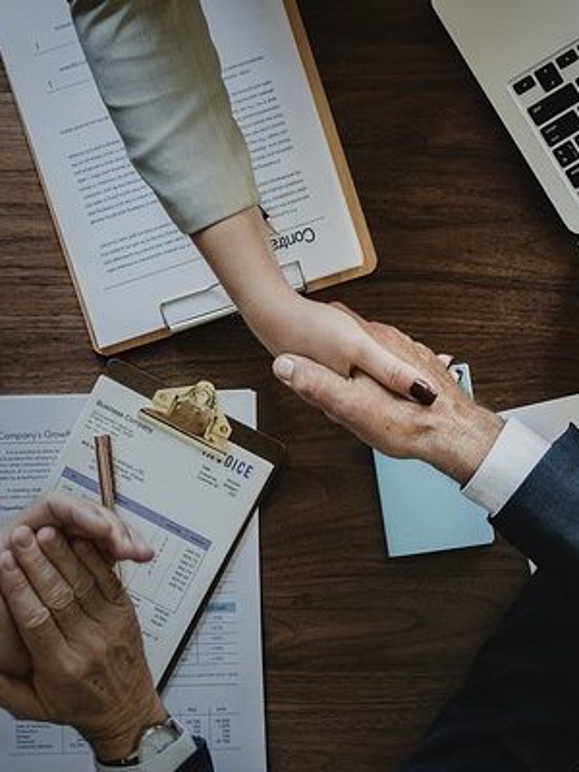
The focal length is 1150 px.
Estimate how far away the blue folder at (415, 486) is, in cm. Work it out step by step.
Endpoints: (454, 363), (479, 546)
Actual size ~ 19.7 cm
Size in pixels = sqrt((479 - 454)**2 + (546 - 363)**2) = 185 px
Depth = focal length * actual size / size in pixels = 1150 * 19.7 / 185 = 122.5 cm
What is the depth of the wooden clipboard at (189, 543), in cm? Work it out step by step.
Endpoints: (276, 443), (155, 686)
Actual size ~ 29.2 cm
Size in pixels = sqrt((276 - 155)**2 + (686 - 443)**2) = 271 px
Depth = focal length * actual size / size in pixels = 1150 * 29.2 / 271 = 123.9 cm
